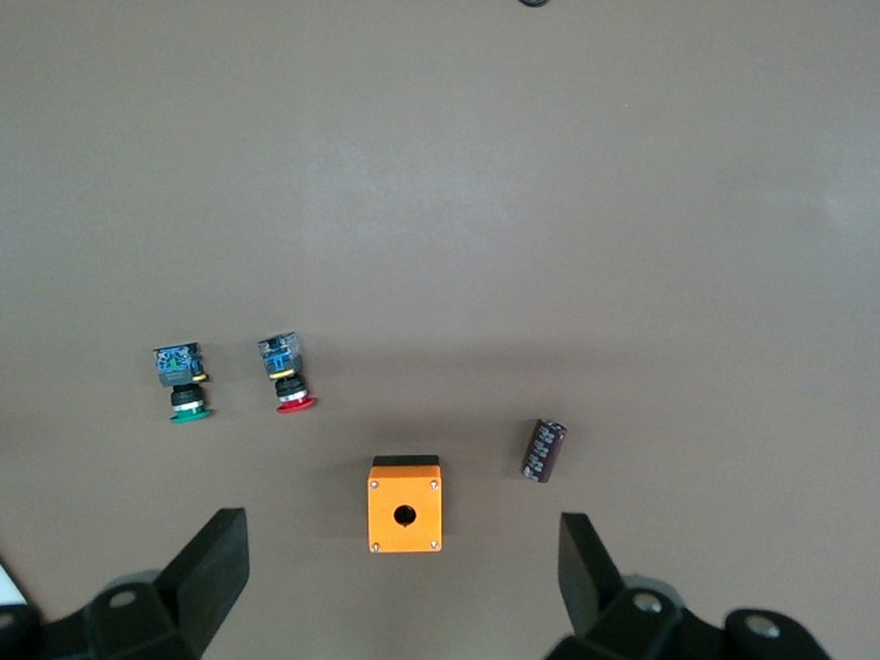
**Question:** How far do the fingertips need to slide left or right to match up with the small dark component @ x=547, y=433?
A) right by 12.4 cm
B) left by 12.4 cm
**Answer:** A) right by 12.4 cm

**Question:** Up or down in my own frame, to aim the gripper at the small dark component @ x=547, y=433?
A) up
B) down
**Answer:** B) down

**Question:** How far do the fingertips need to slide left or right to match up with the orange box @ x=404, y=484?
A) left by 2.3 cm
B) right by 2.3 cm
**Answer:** A) left by 2.3 cm

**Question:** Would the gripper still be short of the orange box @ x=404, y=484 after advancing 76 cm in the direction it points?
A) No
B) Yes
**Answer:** A) No

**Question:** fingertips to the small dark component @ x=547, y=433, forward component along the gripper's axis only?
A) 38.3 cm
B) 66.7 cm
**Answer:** A) 38.3 cm

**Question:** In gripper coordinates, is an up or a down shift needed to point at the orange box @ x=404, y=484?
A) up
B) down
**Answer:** B) down

